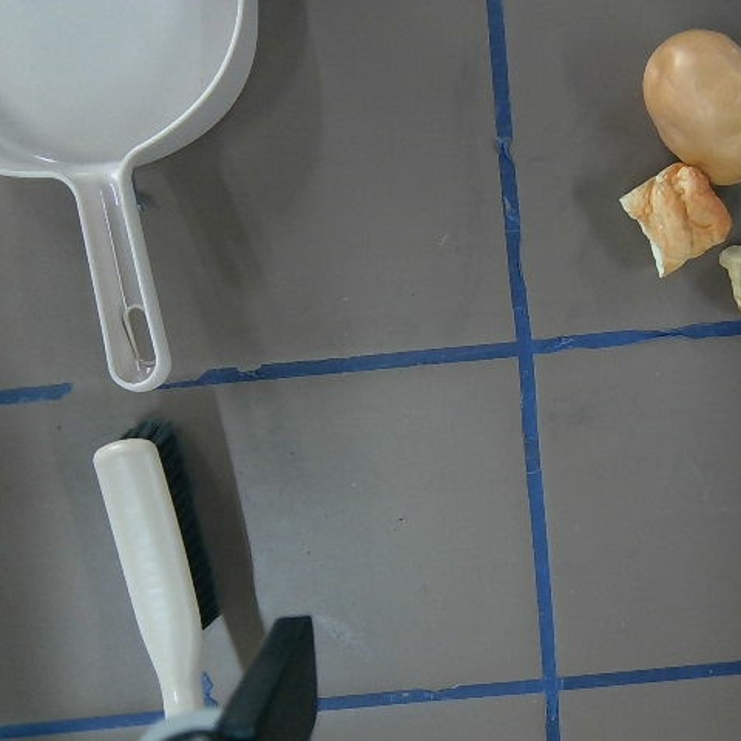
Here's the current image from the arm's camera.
**Question:** If the gripper ignored the item closer to the image's bottom edge, which of the dustpan handle @ (133, 331) or the brush handle @ (128, 466) would it pick?
**Answer:** The dustpan handle.

**Question:** Is a right pan the correct fix for the brush handle @ (128, 466) being off-centre?
**Answer:** No.

**Question:** If detections are sorted by top-left-origin y in ascending order, which comes first, the dustpan handle @ (133, 331) or the brush handle @ (128, 466)?
**Answer:** The dustpan handle.

